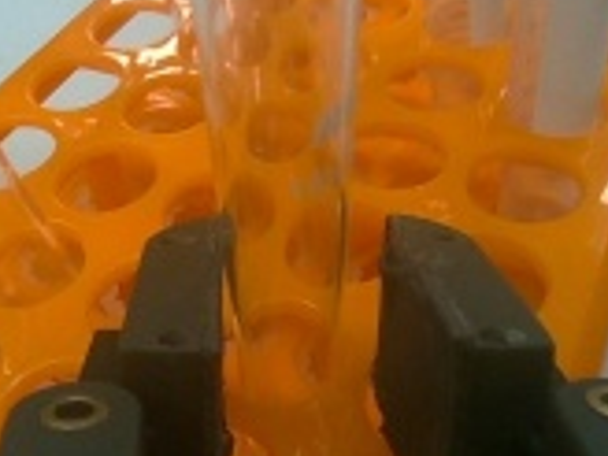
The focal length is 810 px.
farther item, the spot at (272, 109) vs the orange plastic tube rack at (16, 313): orange plastic tube rack at (16, 313)
depth to the spot at (79, 276) (inches): 5
sensor-to-spot at (113, 176) distance (inches): 6
distant one of the spot at (16, 372), the spot at (431, 90): spot at (431, 90)
